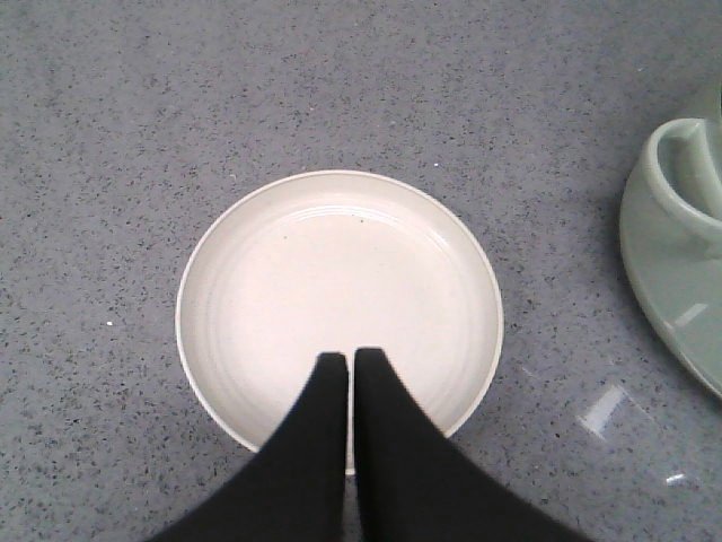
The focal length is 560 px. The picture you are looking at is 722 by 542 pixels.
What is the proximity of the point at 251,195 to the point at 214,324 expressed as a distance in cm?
8.8

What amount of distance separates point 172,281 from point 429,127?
22.8cm

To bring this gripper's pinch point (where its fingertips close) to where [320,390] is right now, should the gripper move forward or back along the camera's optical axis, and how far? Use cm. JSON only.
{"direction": "back", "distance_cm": 2.2}

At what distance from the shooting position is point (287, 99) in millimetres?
456

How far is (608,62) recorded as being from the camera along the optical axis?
49.2cm

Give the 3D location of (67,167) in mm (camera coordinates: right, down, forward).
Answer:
(-205, -58, 415)

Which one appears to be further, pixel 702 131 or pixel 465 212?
pixel 465 212

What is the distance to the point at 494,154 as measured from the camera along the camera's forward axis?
1.429ft

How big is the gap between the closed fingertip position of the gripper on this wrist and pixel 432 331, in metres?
0.235

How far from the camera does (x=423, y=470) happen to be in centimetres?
7.4

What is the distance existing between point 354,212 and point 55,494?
0.239 metres

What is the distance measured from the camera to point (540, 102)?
466 mm

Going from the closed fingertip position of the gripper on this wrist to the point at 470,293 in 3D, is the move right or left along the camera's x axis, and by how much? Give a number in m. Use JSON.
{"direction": "right", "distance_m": 0.077}

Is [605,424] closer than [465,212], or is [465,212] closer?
[605,424]

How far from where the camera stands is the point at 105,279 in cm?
37.0

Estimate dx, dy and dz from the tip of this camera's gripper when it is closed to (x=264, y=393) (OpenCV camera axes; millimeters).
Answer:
(-48, 54, 204)

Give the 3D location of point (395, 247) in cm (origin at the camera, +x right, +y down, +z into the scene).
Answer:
(3.2, 0.0, 37.7)

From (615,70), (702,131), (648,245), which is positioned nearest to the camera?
(702,131)

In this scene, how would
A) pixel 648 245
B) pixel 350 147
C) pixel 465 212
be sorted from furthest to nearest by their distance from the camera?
pixel 350 147 > pixel 465 212 > pixel 648 245

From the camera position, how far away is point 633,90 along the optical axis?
0.475 metres

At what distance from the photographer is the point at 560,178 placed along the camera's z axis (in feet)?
1.394

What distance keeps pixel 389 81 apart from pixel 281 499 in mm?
439

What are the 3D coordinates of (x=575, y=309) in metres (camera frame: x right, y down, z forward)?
(0.150, 0.041, 0.371)

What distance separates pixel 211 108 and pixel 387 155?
0.145m

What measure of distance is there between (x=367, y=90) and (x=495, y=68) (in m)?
0.115

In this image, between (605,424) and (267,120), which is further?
(267,120)

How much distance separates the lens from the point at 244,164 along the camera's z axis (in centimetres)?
42.0
